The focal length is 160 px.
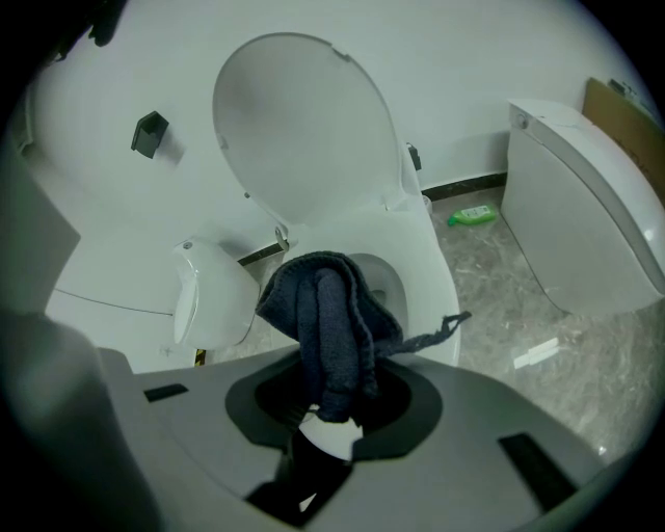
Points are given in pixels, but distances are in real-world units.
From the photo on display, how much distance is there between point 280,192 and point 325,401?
397 mm

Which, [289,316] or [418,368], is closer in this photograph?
[418,368]

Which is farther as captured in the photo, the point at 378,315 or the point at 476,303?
the point at 476,303

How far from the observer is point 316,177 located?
12.47 inches

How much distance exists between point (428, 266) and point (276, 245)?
3.521 ft

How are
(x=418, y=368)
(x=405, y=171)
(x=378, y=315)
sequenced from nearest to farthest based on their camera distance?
(x=418, y=368) → (x=378, y=315) → (x=405, y=171)

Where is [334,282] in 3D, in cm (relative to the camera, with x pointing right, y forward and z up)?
(-0.1, 8.9, -0.9)

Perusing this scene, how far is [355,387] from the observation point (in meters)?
0.069

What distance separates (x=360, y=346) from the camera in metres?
0.078

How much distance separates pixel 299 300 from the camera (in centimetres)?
9.1

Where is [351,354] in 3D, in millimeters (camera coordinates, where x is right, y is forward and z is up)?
(8, 74, -45)

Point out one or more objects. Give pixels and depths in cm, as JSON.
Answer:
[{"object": "green bottle", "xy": [473, 216], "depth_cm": 56.0}]

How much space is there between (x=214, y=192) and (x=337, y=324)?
99.6 cm

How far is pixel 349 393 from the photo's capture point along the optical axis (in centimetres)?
6.8

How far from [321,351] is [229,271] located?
3.328 ft

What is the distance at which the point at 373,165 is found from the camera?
0.284 m

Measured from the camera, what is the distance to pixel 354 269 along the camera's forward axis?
0.308 feet

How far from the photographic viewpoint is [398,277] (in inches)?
10.77
